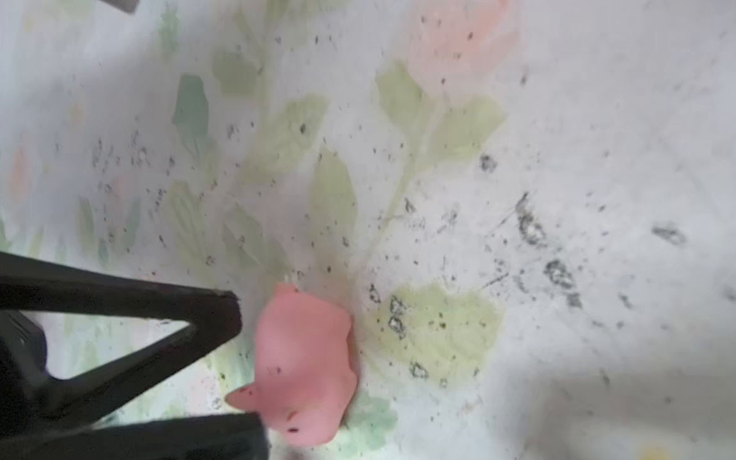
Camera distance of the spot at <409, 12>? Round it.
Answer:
15 centimeters
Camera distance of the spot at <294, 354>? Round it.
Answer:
13 centimeters
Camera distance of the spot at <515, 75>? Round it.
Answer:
12 centimeters
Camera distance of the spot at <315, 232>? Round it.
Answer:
17 centimeters
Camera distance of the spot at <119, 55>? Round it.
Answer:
32 centimeters
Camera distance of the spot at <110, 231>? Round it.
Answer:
30 centimeters
